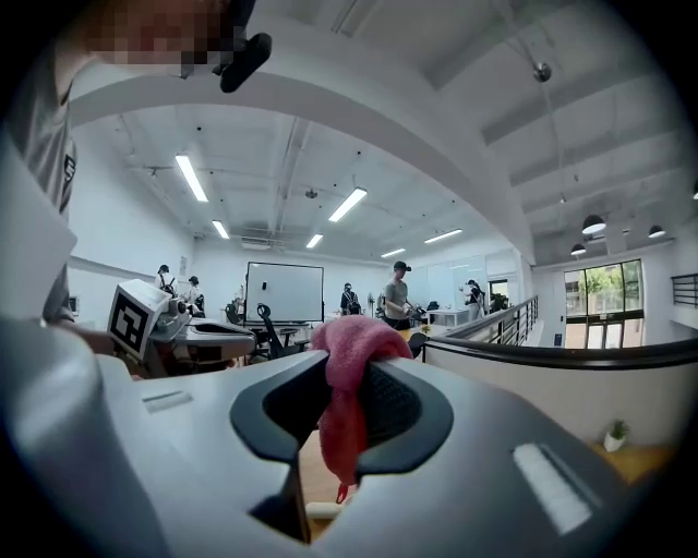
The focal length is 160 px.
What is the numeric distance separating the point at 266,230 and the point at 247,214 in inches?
41.28

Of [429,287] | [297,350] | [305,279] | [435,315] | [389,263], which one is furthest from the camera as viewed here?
[389,263]

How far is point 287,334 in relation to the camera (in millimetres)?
2384

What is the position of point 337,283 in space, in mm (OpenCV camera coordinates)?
(-402, 384, 5906)

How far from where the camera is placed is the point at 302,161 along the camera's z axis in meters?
2.59

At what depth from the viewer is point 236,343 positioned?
0.559 feet

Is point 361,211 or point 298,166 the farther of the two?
point 361,211

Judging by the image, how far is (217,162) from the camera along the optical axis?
2.10 m

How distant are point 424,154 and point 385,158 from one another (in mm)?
2124

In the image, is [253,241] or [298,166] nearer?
[298,166]

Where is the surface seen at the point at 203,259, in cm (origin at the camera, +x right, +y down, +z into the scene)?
(-498.5, -45.8, 457.1)

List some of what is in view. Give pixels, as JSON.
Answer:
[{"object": "cloth", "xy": [347, 342]}]

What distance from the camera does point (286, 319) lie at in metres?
2.39

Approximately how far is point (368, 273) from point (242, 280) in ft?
14.98

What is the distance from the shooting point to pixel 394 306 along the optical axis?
2234 millimetres

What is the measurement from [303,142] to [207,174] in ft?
6.88

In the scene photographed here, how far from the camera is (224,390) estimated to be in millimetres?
49

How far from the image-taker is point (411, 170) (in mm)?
2876
